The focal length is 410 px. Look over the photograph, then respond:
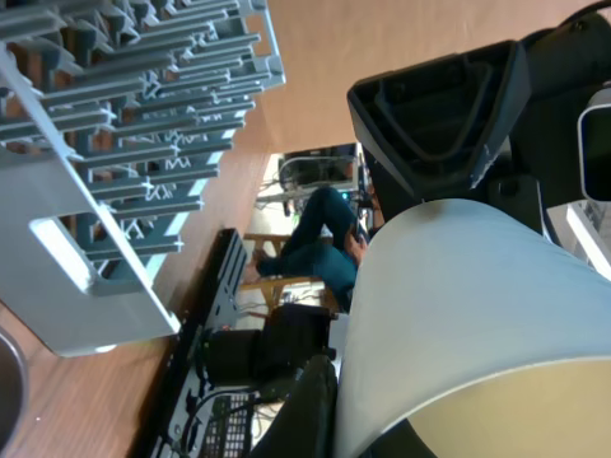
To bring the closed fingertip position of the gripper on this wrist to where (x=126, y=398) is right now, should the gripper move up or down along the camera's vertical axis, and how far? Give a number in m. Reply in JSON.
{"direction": "down", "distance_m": 0.119}

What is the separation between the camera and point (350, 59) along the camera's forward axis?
0.787 meters

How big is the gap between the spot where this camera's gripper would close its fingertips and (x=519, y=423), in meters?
0.050

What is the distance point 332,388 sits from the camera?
80 millimetres

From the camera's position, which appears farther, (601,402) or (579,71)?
(579,71)

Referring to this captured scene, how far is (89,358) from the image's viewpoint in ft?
1.129

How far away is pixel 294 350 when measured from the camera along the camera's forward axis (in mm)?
418

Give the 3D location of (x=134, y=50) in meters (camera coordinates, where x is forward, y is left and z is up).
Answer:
(0.420, 0.168, 0.177)

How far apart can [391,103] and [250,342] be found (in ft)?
1.180

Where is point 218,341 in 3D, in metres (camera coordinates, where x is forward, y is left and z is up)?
(0.459, 0.094, -0.123)

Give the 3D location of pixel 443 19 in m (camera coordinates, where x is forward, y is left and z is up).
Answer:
(0.720, -0.247, 0.375)

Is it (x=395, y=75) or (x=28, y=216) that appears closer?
(x=395, y=75)

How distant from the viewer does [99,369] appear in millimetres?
353

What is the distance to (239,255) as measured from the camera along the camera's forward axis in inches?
25.13

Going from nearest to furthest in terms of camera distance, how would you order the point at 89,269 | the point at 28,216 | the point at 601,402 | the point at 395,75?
the point at 601,402 → the point at 395,75 → the point at 28,216 → the point at 89,269

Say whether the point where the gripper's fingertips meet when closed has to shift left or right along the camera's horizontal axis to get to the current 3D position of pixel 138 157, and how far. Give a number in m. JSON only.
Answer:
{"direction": "left", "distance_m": 0.140}

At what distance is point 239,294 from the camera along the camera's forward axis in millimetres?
658

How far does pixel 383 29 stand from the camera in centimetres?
74.5

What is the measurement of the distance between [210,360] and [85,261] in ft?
0.738

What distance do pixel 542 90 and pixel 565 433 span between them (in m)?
0.175

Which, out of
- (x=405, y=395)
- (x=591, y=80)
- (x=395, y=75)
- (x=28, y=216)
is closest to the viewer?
(x=405, y=395)

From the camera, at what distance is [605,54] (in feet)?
0.654

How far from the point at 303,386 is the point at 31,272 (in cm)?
24.9

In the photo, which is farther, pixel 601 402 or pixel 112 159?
pixel 112 159

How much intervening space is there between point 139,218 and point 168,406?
0.624 feet

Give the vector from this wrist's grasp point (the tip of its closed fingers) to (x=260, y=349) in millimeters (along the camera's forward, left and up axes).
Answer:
(339, 52, -91)

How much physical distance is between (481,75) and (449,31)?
702 millimetres
